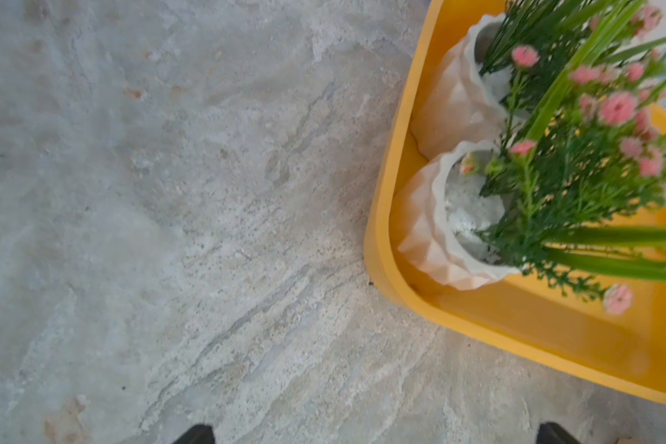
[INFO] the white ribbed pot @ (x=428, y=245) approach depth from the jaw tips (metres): 0.121
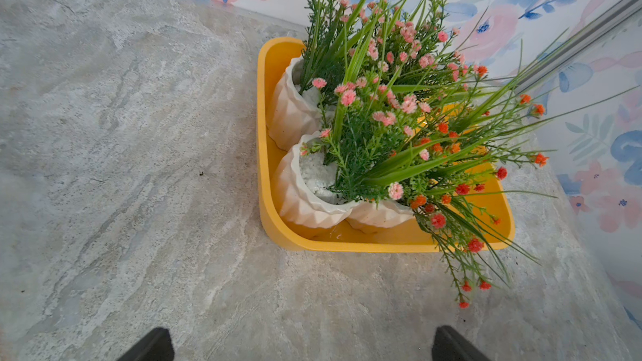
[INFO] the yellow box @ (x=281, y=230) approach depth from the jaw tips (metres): 0.129
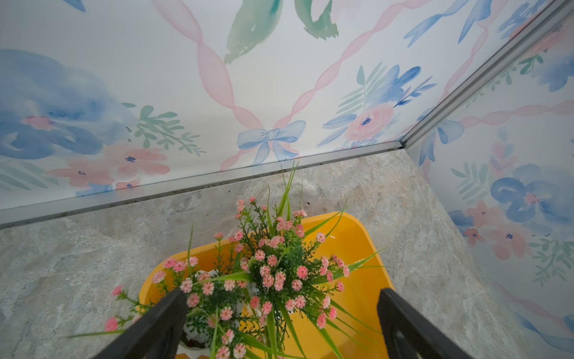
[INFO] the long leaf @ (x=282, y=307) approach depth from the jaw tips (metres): 0.063
